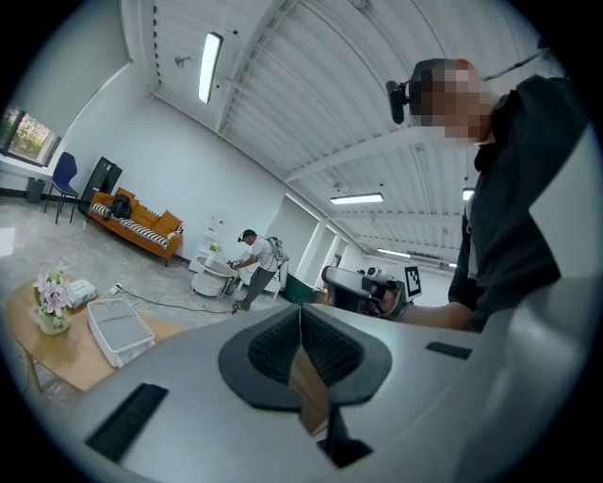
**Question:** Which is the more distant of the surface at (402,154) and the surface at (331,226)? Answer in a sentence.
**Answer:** That would be the surface at (331,226).

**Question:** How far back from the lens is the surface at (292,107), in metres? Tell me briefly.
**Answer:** Depth: 1.58 meters.

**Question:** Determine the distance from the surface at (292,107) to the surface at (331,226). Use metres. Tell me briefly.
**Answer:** Roughly 3.78 meters.

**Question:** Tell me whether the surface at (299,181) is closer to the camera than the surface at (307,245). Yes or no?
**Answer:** yes

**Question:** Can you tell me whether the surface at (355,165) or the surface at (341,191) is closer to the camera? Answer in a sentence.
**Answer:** The closer one is the surface at (355,165).

